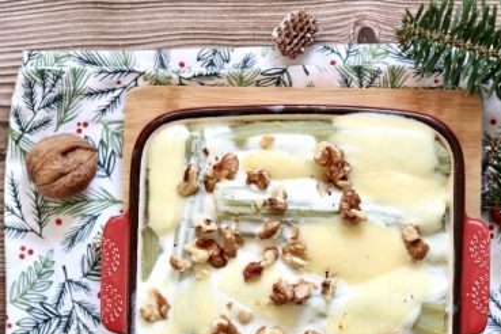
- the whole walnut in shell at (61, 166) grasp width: 4.4 cm
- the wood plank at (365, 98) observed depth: 96.1 cm
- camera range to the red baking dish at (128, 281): 90.0 cm
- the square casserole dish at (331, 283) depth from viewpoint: 89.1 cm
